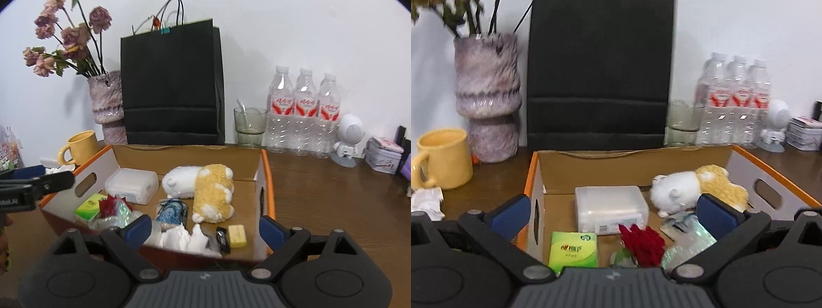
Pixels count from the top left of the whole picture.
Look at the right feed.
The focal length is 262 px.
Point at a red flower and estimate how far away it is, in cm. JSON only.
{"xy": [644, 241], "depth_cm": 23.1}
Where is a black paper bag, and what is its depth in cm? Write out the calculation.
Location: (601, 65)
Opposite edges: (527, 66), (670, 74)
Apparent span = √((670 - 527)² + (74 - 66)²) = 143 px
Real span ≈ 25.1 cm
Distance from the camera = focal length × real span / apparent span = 262 × 25.1 / 143 = 46.0 cm
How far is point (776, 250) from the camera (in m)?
0.060
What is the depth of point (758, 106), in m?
0.573
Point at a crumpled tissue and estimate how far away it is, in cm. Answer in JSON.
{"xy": [411, 203], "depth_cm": 28.2}
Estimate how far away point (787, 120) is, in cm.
58.2
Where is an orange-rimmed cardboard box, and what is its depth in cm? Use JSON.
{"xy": [772, 173], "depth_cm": 32.9}
